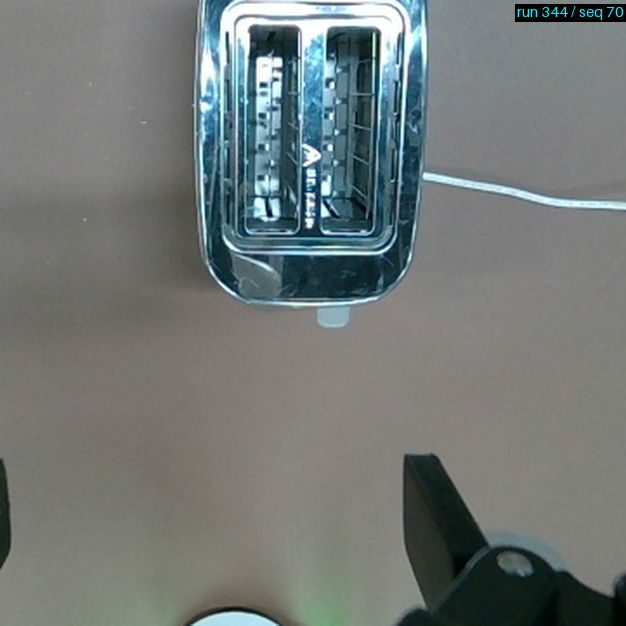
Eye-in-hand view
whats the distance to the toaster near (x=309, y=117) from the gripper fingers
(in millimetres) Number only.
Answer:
316
